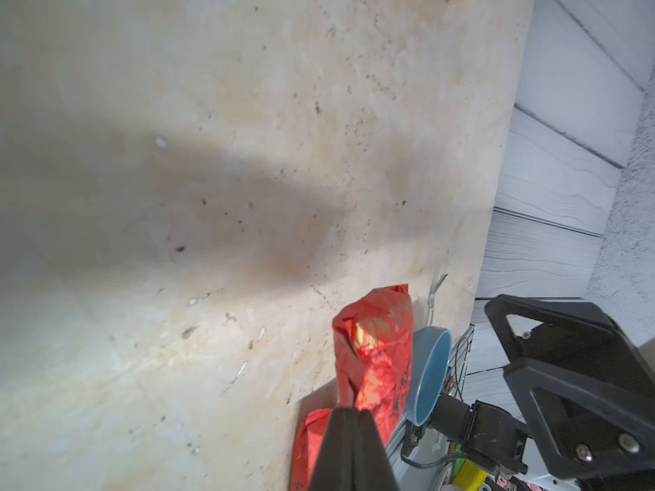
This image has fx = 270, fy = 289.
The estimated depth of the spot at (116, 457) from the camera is 0.117 m.
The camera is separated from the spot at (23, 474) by 0.096 m.
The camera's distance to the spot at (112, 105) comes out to 0.099 m.
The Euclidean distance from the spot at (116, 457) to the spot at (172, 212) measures 0.099 m.
